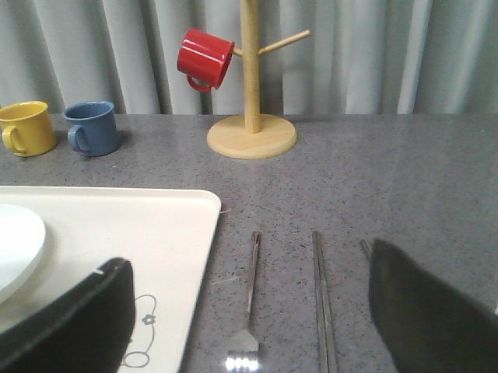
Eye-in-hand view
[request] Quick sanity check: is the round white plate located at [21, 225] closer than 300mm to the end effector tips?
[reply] no
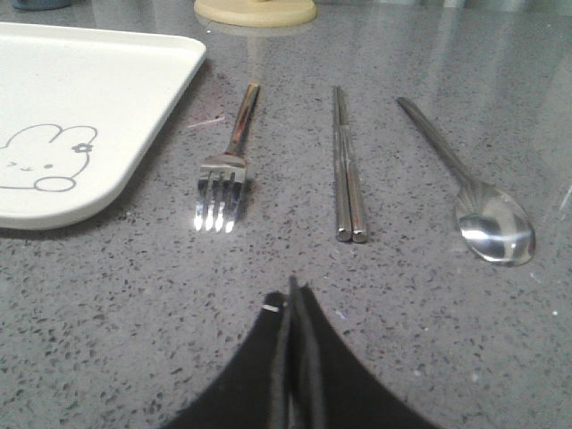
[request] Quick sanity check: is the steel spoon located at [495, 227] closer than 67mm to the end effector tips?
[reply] no
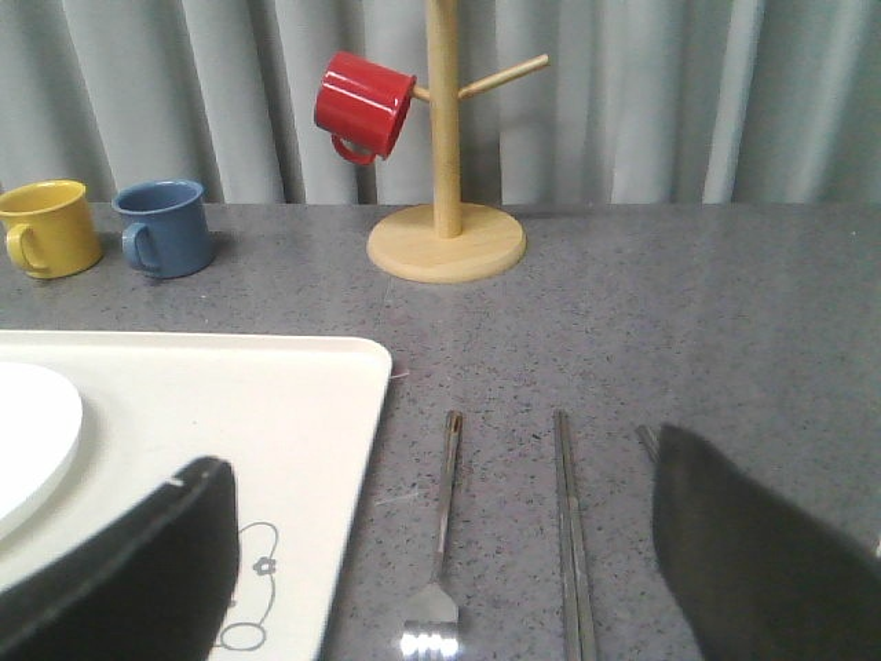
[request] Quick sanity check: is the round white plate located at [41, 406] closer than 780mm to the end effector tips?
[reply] yes
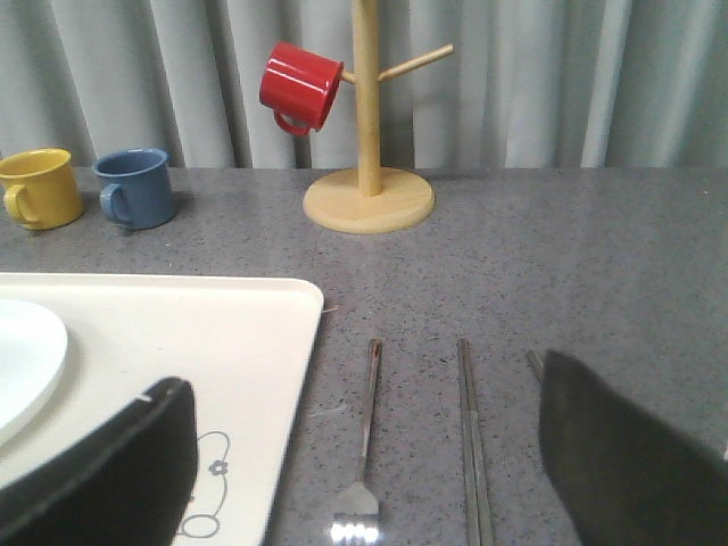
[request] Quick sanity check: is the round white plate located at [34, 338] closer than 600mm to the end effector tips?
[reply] yes
